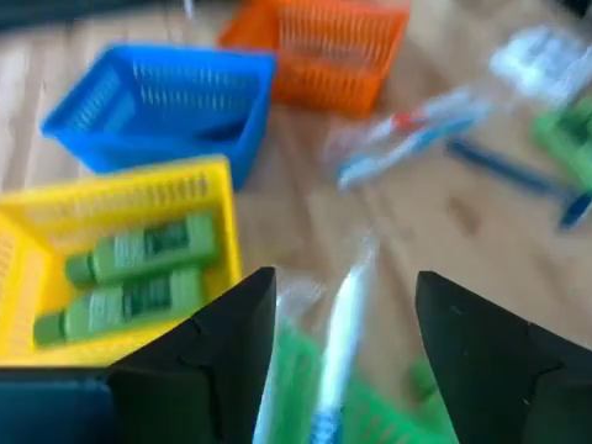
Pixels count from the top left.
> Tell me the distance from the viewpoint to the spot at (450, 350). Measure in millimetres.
About 83 mm.
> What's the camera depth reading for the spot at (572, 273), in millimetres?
About 259 mm.
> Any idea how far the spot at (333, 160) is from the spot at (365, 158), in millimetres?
About 26 mm.
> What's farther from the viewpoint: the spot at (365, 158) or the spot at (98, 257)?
The spot at (365, 158).
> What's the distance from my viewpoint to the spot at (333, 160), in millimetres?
About 326 mm.
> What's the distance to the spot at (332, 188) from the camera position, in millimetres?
About 313 mm.
